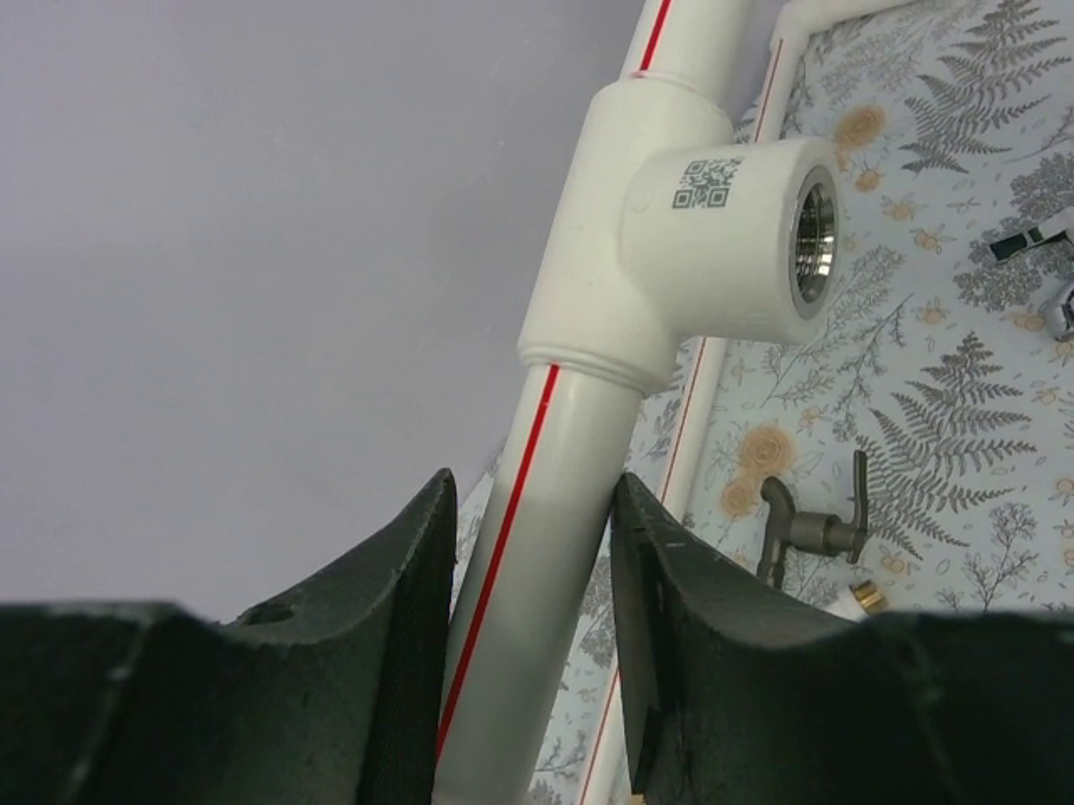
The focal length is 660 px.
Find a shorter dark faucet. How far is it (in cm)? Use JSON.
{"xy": [814, 532], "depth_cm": 44.4}
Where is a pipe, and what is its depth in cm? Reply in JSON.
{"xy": [799, 29], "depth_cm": 59.5}
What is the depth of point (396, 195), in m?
0.514
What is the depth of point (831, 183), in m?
0.121
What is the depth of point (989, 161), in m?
0.473
